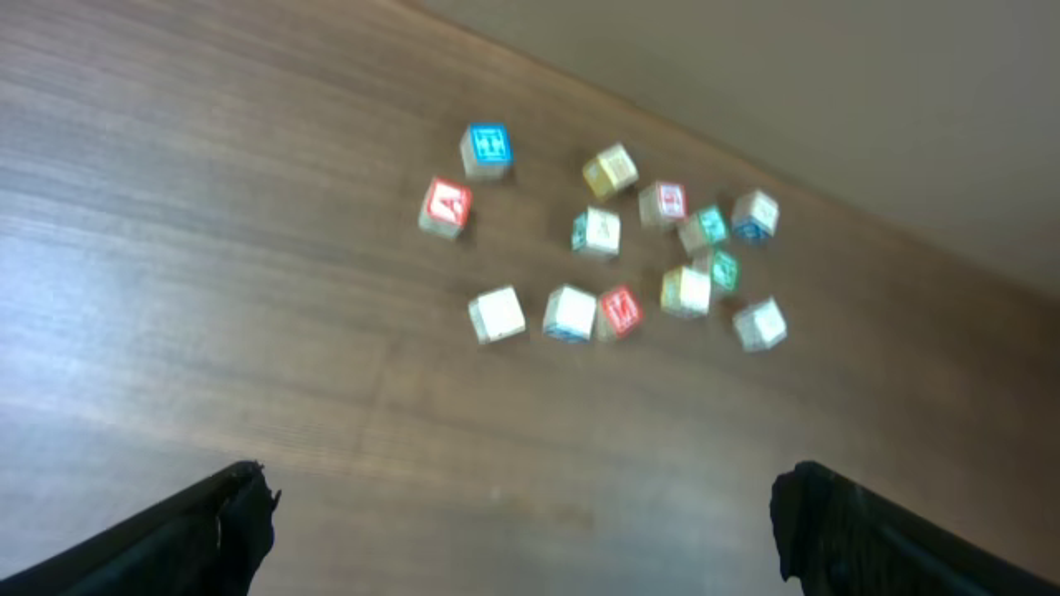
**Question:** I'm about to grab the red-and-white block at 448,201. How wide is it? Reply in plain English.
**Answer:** I'd estimate 32mm.

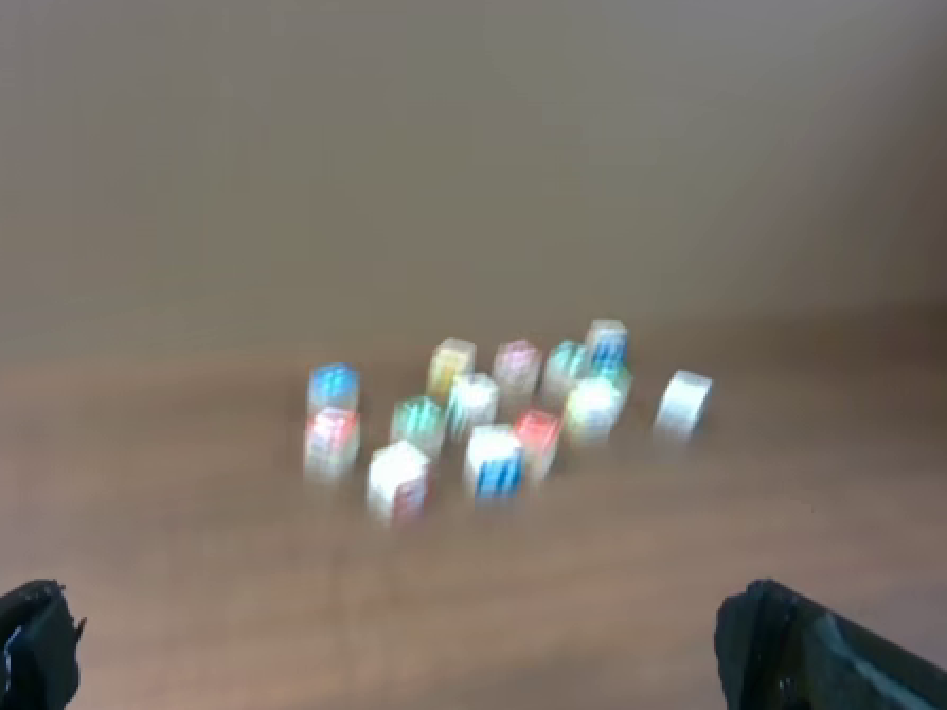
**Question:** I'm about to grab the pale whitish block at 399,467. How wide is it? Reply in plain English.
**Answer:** I'd estimate 40mm.

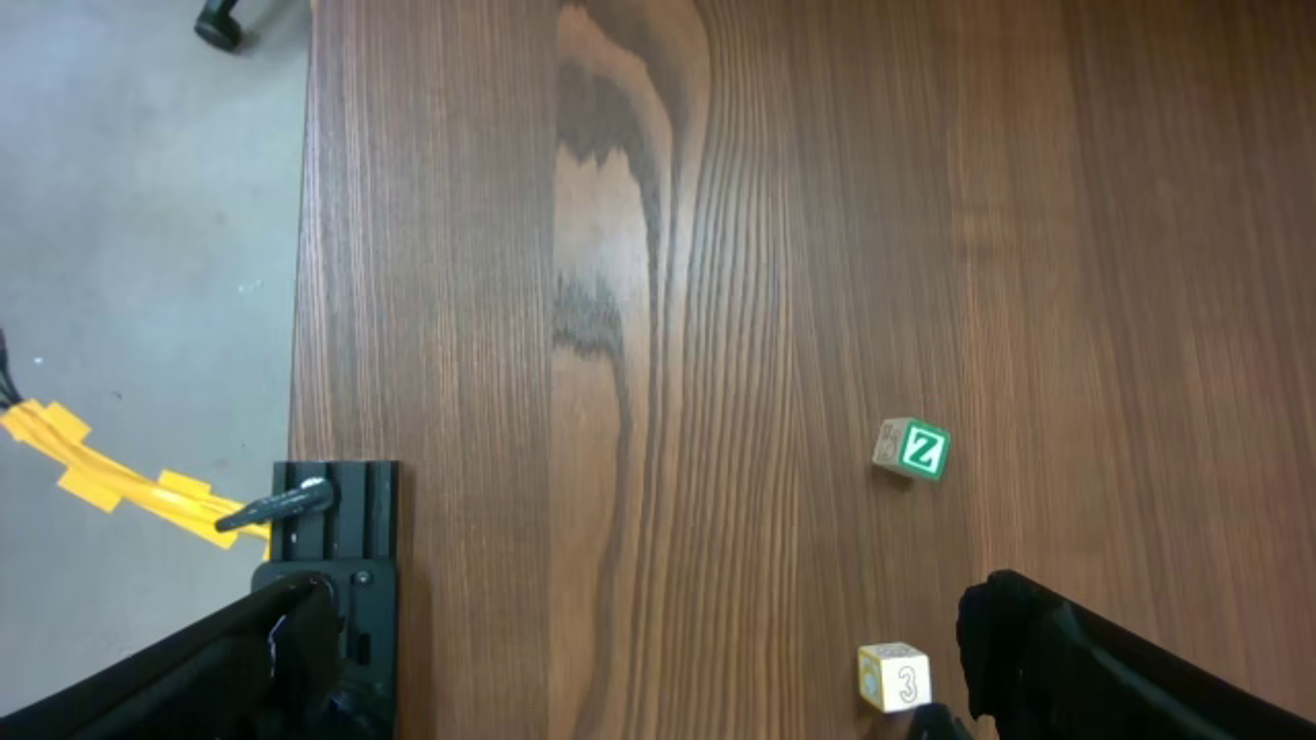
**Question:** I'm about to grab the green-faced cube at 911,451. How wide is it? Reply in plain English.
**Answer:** I'd estimate 40mm.

